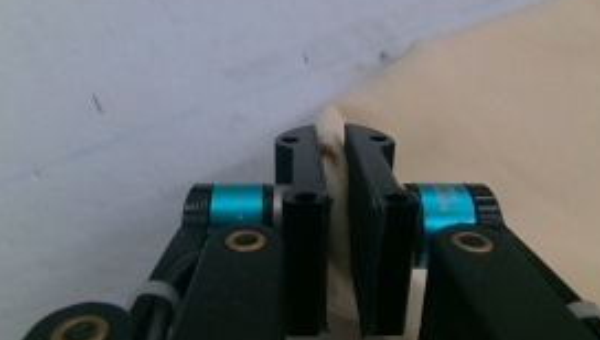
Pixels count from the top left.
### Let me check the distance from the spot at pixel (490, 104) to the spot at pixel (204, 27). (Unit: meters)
roughly 0.10 meters

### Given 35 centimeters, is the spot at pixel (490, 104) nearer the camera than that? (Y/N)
Y

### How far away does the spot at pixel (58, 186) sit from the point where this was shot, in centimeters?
roughly 11 centimeters

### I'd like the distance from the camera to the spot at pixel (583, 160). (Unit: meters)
roughly 0.18 meters

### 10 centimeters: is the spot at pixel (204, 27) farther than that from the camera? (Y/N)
Y

